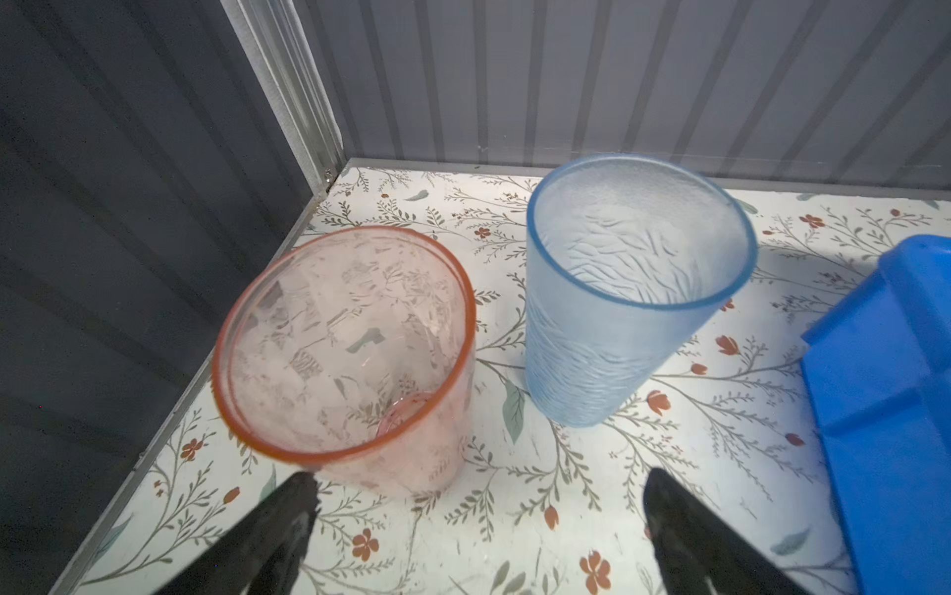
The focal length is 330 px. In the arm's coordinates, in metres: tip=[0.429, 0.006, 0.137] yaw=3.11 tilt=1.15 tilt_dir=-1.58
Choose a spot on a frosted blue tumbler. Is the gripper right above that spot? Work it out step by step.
Frosted blue tumbler: at (617, 308)
Going straight down, the gripper lands at: (485, 541)
Gap right in the image ≈ 0.049 m
Gap up in the image ≈ 0.045 m
Image right, in the arm's axes = (cos(yaw), sin(yaw)) = (cos(3.11), sin(3.11)) = (-1.000, 0.032)
Image up, in the arm's axes = (-sin(yaw), cos(yaw)) = (-0.032, -1.000)
Move = gap right · image right + gap up · image up = 0.049 · (-1.000, 0.032) + 0.045 · (-0.032, -1.000) = (-0.050, -0.043) m
Target = tip + move = (0.429, 0.006) + (-0.050, -0.043) = (0.379, -0.037) m
Distance to move = √((-0.050)² + (-0.043)²) = 0.066 m
Lined up (within 0.02 m)? 0.066 ≥ 0.02, so no
